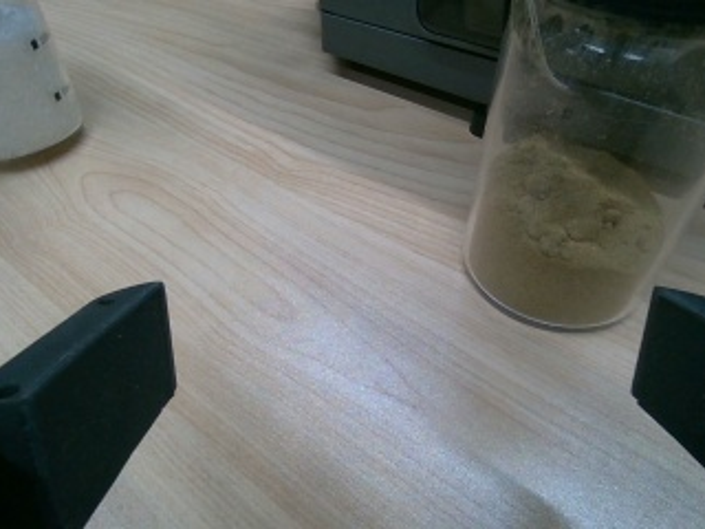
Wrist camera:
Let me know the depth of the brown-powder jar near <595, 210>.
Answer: The brown-powder jar near <595, 210> sits about 6.0 in away.
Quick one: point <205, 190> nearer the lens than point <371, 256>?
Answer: No
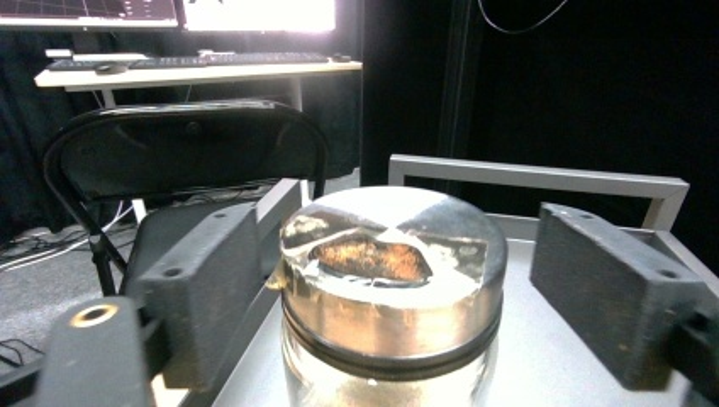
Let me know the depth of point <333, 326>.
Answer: Point <333, 326> sits about 2.5 in away.
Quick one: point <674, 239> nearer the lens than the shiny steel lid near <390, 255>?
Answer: No
